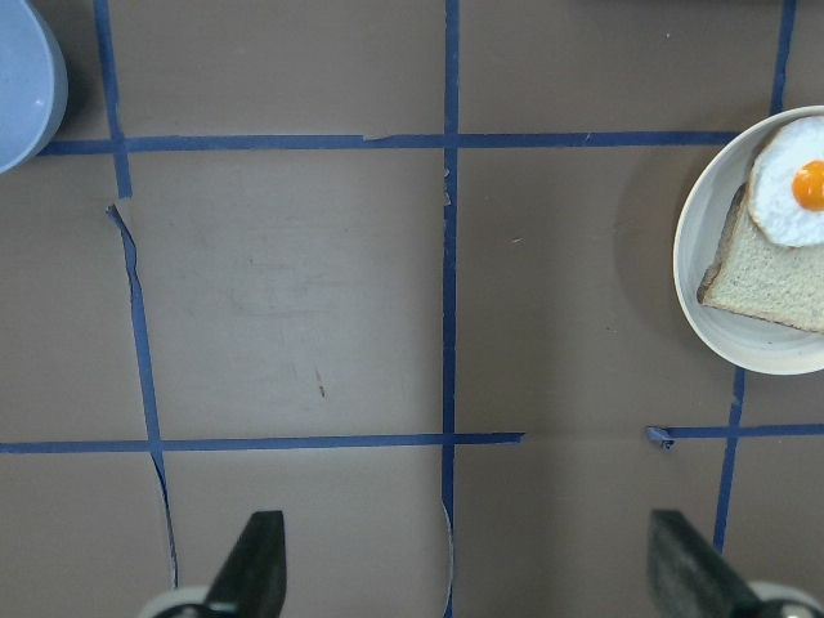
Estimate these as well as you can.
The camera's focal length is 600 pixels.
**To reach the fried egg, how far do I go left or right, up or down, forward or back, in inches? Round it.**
right by 10 in, up by 4 in and forward by 11 in

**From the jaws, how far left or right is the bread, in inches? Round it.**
right by 10 in

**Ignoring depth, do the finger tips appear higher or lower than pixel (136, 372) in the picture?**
lower

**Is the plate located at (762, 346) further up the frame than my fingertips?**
yes

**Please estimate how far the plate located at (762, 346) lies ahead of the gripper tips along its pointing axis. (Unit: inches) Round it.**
12 in

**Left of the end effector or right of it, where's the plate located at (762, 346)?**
right

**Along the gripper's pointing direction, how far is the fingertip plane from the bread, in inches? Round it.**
12 in

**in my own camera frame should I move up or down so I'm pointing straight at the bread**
up

